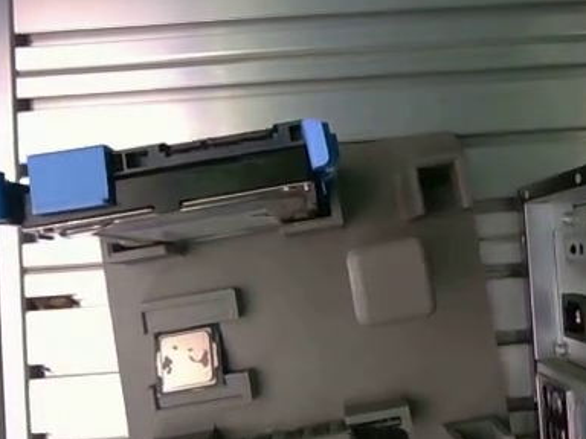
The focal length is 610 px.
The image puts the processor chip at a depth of 34 cm.
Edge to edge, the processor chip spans 3 cm.
